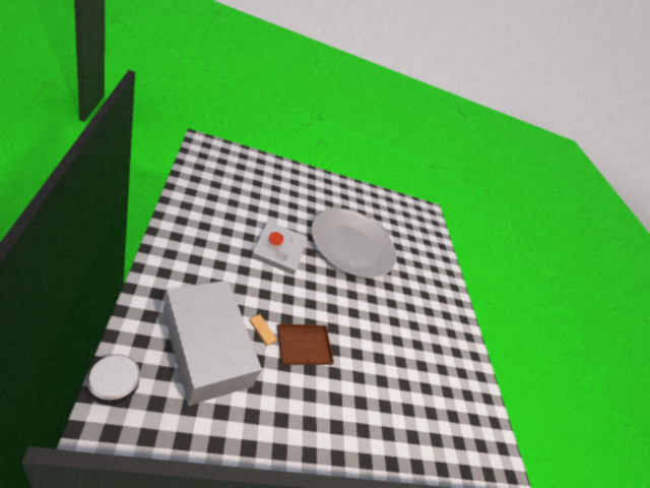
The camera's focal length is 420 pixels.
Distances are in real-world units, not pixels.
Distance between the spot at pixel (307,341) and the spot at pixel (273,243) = 0.28 m
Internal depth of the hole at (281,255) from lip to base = 0.01 m
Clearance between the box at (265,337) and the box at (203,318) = 0.04 m
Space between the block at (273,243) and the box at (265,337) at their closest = 0.16 m
